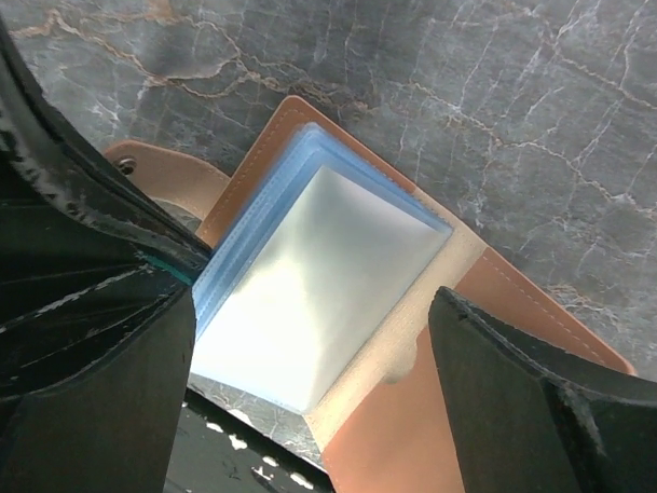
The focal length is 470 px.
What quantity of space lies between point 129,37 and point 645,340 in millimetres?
232

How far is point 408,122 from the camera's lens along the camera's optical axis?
6.88 inches

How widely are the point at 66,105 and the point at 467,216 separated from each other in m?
0.169

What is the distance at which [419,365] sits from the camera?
0.569 feet

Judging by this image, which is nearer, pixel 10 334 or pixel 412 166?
pixel 10 334

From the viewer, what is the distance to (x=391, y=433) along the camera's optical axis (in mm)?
173

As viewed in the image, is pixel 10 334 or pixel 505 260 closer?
pixel 10 334

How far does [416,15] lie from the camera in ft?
0.550

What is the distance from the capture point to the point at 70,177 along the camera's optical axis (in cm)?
10.1

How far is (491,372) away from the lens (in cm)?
9.8

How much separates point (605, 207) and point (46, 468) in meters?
0.183

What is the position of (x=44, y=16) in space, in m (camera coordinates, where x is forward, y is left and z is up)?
(0.185, 0.115, 0.093)

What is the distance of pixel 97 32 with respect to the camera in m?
0.183

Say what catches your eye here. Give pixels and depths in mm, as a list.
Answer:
- shiny top sleeve [315, 275]: 159 mm
- brown cover [391, 437]: 172 mm

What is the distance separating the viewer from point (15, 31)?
18.7 centimetres

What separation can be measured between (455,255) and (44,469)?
0.466ft

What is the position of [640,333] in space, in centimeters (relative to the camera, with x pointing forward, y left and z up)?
(17.8, -11.8, -3.3)

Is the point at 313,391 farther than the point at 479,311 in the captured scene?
Yes
